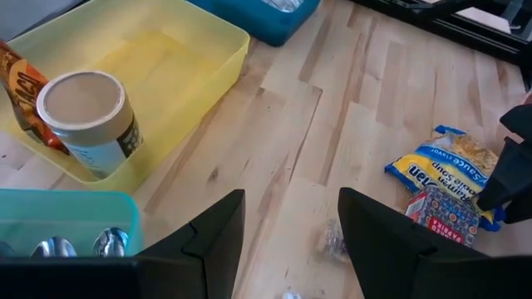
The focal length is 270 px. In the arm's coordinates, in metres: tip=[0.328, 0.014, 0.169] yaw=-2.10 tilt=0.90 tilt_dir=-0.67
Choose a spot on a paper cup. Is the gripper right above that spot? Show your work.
Paper cup: pixel (87, 117)
Going straight down, the gripper lands at: (245, 266)
Error right in the picture ≈ -0.131 m
Error up in the picture ≈ 0.081 m
Picture right, in the arm's axes = (cos(yaw), sin(yaw)) = (cos(-2.10), sin(-2.10)) = (-0.505, -0.863)
Picture up, in the arm's axes = (-sin(yaw), cos(yaw)) = (0.863, -0.505)
Move = error right * picture right + error up * picture up = -0.131 * (-0.505, -0.863) + 0.081 * (0.863, -0.505) = (0.136, 0.072) m
Goal = tip + move = (0.328, 0.014) + (0.136, 0.072) = (0.464, 0.086) m
Distance to move = sqrt(0.136^2 + 0.072^2) = 0.154 m
Lined up (within 0.02 m)? 0.154 >= 0.02, so no
